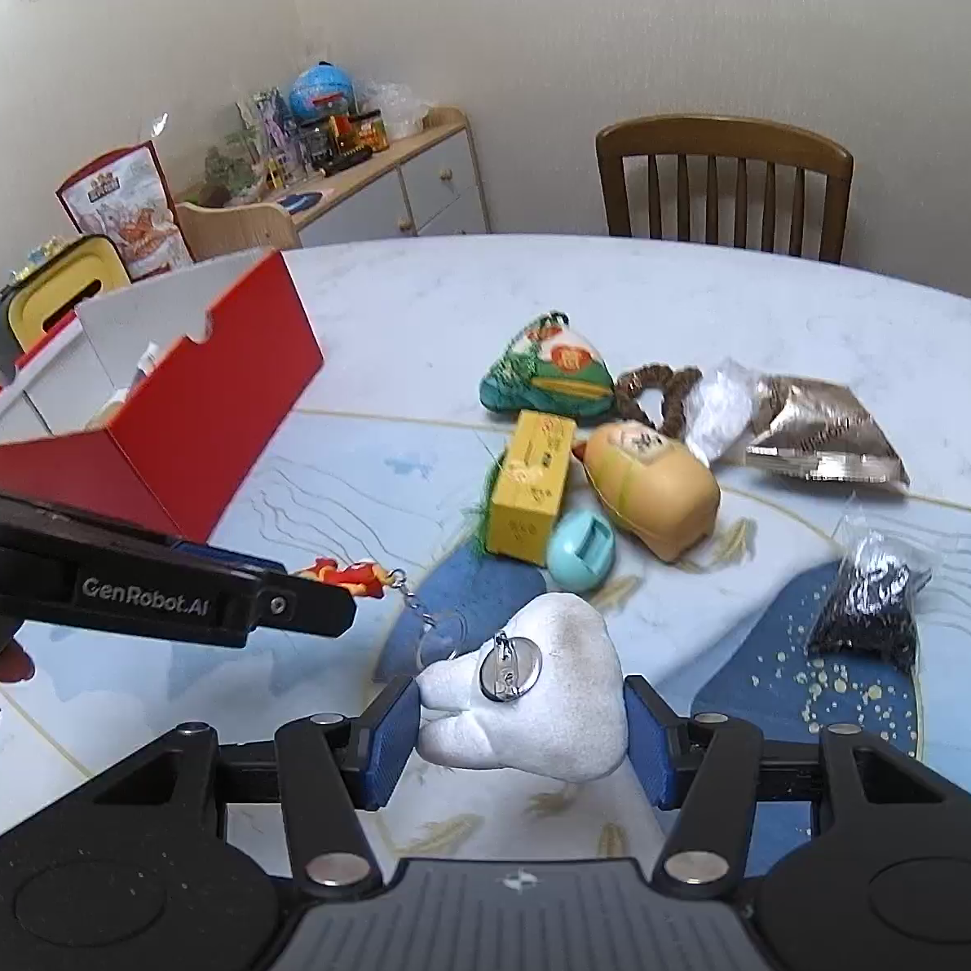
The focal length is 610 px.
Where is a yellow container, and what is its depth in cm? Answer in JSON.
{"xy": [531, 483], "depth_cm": 28.8}
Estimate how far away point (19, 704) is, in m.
0.287
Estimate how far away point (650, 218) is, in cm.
100.4
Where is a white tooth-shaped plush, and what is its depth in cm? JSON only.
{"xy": [567, 730], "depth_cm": 12.5}
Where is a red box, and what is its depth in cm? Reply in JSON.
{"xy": [168, 461], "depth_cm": 31.1}
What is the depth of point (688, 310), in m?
0.435
